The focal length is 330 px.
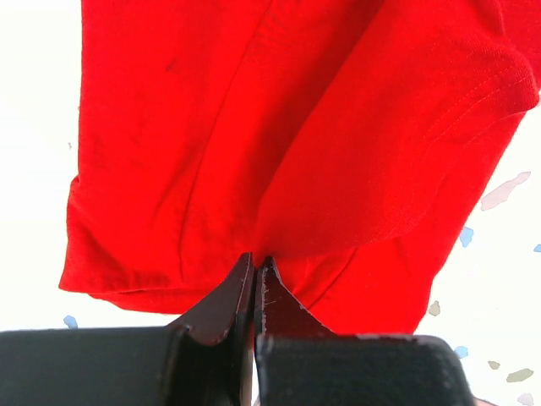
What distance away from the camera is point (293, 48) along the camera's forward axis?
0.506ft

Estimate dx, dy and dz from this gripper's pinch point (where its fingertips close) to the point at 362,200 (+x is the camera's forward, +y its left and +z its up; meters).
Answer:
(0.024, -0.053, 0.027)

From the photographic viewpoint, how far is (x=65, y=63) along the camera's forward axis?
0.167 m

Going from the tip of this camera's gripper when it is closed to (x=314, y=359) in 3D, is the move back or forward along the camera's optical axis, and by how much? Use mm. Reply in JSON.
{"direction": "back", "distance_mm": 117}

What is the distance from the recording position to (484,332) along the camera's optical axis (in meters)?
0.241

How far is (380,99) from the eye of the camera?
16.0 centimetres

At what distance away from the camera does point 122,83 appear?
165 millimetres

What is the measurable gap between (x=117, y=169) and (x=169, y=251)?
0.058 m

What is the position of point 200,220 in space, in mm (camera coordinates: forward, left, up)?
(198, 45, -9)

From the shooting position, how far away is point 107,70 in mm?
163

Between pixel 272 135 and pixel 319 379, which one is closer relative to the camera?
pixel 319 379

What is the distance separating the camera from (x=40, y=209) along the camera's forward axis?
0.685 ft

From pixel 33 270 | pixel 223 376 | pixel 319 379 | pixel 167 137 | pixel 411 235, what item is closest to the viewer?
pixel 319 379

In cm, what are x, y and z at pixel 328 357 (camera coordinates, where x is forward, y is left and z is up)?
(3.2, -0.5, -1.5)

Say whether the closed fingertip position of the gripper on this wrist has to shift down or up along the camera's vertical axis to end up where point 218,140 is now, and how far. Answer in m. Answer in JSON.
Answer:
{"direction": "up", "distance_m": 0.059}

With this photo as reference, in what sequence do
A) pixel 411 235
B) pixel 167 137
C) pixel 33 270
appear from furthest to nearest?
pixel 33 270 → pixel 411 235 → pixel 167 137

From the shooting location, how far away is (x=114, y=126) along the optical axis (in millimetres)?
173

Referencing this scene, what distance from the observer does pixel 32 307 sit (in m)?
0.251

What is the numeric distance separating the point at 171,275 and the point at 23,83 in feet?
0.439

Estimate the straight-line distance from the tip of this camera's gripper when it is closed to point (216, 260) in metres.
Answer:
0.070

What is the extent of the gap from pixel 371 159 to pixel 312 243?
0.171 ft

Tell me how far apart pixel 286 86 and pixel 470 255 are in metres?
0.156

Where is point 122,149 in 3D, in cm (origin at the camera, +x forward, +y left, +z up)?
(17.8, 8.3, 3.1)

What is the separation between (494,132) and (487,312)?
135mm

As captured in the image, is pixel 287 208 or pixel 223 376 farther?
pixel 287 208

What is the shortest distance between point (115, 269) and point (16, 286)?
95 millimetres
